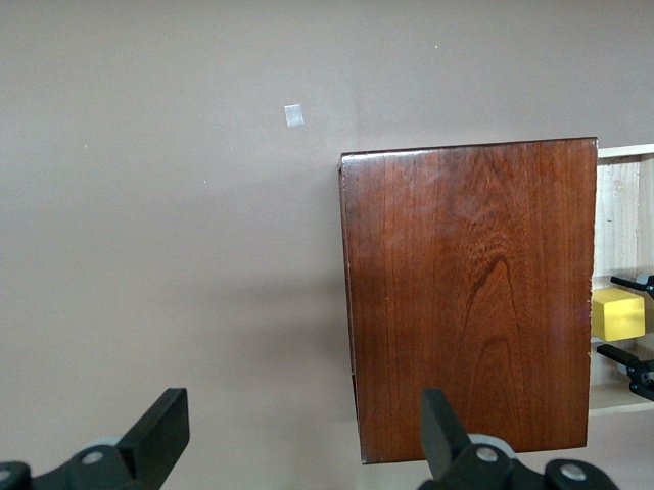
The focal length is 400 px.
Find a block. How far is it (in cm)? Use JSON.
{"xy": [618, 310], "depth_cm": 46.8}
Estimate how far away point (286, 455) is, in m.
0.669
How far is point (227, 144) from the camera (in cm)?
59.0
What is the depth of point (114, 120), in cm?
58.3
